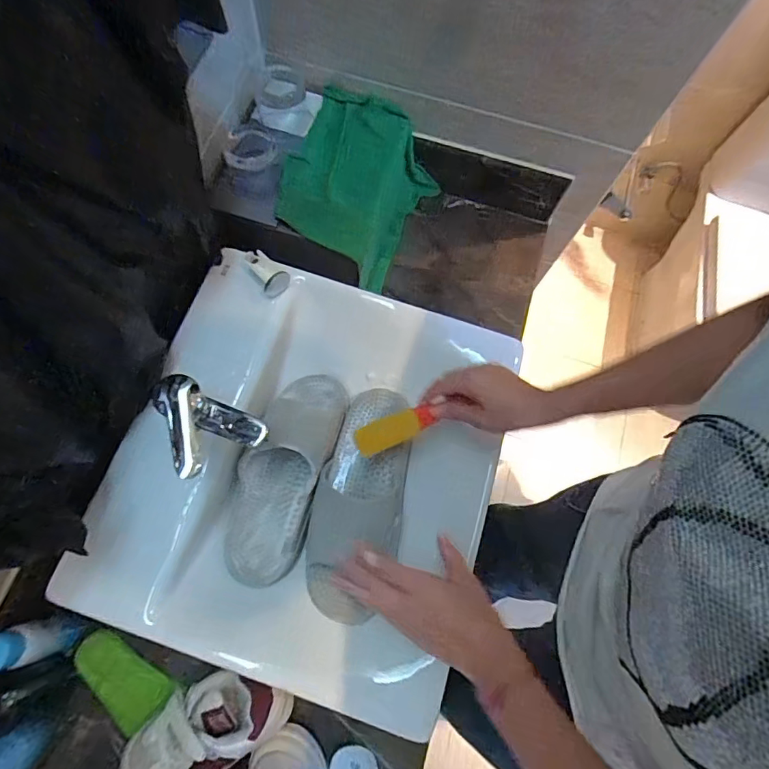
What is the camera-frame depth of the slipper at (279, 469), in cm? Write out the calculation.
Edges: (319, 374), (249, 587)
Real size parallel to the image plane: about 27.2 cm
Size in pixels = sqrt((319 - 249)^2 + (587 - 374)^2) = 224 px
Focal length: about 480 px
Distance from the camera = focal length * real size / size in pixels = 480 * 27.2 / 224 = 58.3 cm
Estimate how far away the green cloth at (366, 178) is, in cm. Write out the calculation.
Edges: (396, 107), (316, 244)
Real size parallel to the image plane: about 24.7 cm
Size in pixels = sqrt((396 - 316)^2 + (244 - 107)^2) = 159 px
Distance from the camera = focal length * real size / size in pixels = 480 * 24.7 / 159 = 74.6 cm
